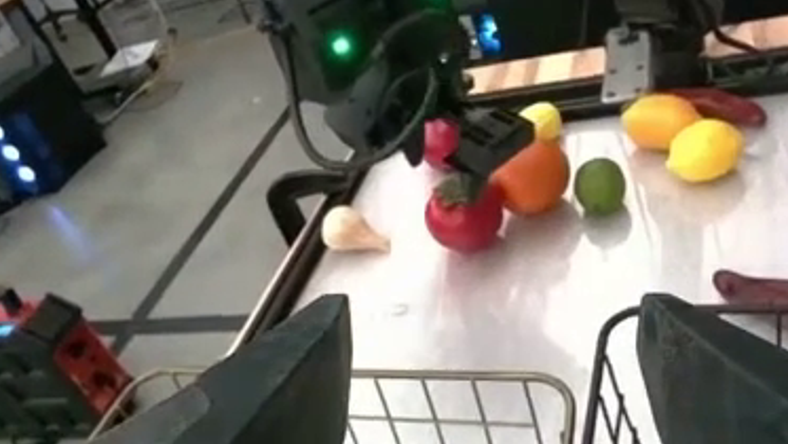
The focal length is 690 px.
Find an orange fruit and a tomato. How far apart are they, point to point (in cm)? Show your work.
Orange fruit: pixel (531, 178), depth: about 62.0 cm
Tomato: pixel (463, 220), depth: about 59.2 cm
Gap across the image: about 7.3 cm
Depth gap = 62.0 - 59.2 = 2.8 cm
Total distance = sqrt(gap across the image^2 + depth gap^2) = sqrt(7.3^2 + 2.8^2) = 7.8 cm
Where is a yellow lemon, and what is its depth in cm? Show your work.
Location: (708, 142)
Opposite edges: (670, 150), (742, 150)
Apparent span = 742 - 670 = 72 px
Physical span: about 6.1 cm
Distance = focal length * physical span / apparent span = 690 * 6.1 / 72 = 58.5 cm
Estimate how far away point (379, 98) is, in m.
0.462
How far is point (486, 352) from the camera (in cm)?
54.0
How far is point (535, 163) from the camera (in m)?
0.623
